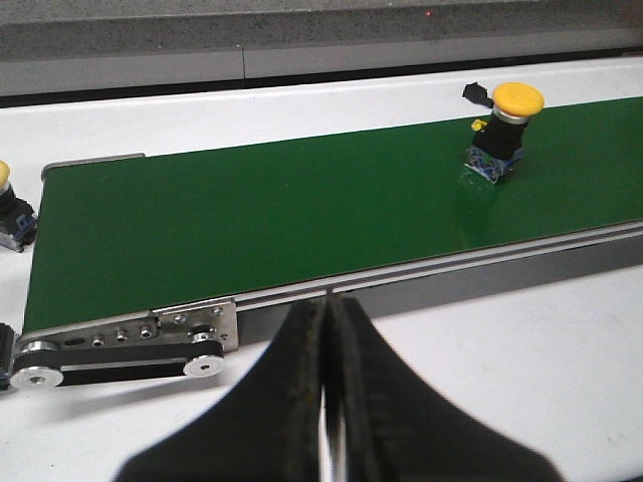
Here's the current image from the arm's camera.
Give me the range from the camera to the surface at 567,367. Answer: around 14.9 in
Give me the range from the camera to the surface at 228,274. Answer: around 13.2 in
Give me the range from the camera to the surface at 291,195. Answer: around 15.3 in
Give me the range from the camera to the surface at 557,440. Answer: around 13.5 in
